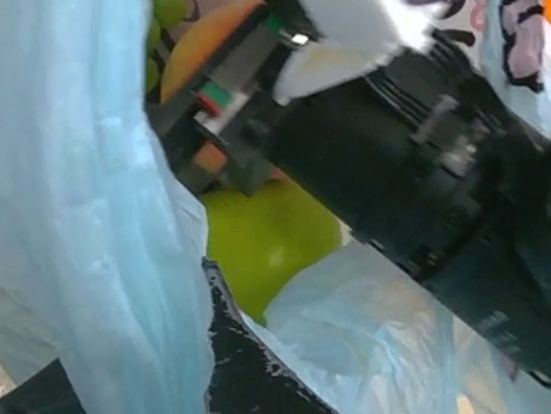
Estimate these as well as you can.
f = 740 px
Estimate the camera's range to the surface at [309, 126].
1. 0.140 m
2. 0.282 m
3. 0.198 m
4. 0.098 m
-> 3. 0.198 m
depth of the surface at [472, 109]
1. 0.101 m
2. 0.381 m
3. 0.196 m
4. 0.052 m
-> 3. 0.196 m
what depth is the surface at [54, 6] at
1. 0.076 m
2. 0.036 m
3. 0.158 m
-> 1. 0.076 m
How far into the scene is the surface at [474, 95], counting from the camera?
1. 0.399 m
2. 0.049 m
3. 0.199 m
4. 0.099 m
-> 3. 0.199 m
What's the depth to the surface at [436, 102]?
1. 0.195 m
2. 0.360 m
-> 1. 0.195 m
